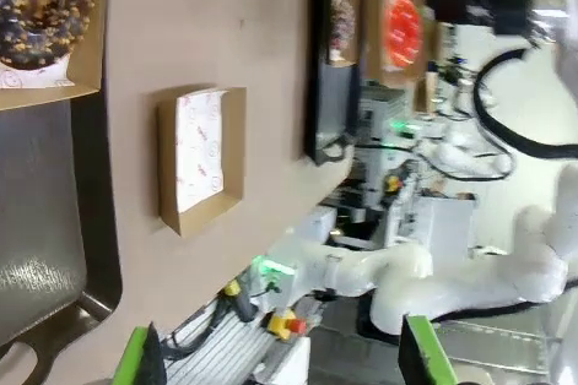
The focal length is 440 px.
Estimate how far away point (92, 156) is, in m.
0.327
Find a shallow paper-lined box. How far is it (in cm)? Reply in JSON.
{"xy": [228, 194], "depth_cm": 55.2}
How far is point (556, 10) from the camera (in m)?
0.470
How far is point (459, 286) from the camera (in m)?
0.843
